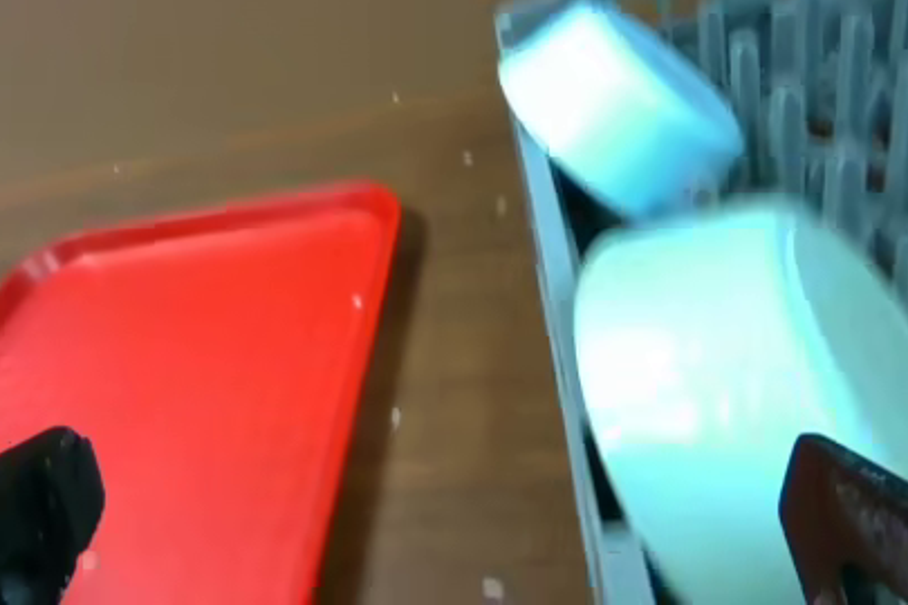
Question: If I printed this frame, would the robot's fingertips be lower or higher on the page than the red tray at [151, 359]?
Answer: lower

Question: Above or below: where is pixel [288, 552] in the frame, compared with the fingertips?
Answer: below

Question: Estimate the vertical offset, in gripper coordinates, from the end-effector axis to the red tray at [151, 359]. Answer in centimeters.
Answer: down: 18.6 centimeters

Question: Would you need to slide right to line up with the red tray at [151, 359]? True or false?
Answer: false

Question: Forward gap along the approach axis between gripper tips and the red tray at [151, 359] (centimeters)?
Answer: 26.9 centimeters

